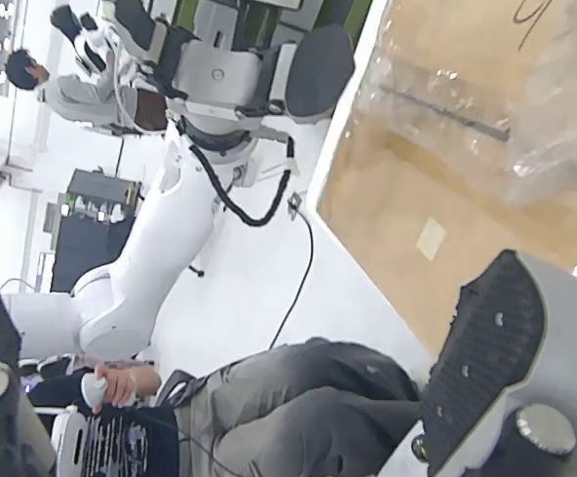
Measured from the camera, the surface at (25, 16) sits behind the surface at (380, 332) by 4195 millimeters.
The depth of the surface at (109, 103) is 2932 millimeters.
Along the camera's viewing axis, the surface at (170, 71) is 311 millimeters out.
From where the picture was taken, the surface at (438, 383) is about 95 millimeters away.
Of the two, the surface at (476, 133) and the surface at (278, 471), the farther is the surface at (278, 471).
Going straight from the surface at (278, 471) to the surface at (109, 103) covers 2665 millimeters.
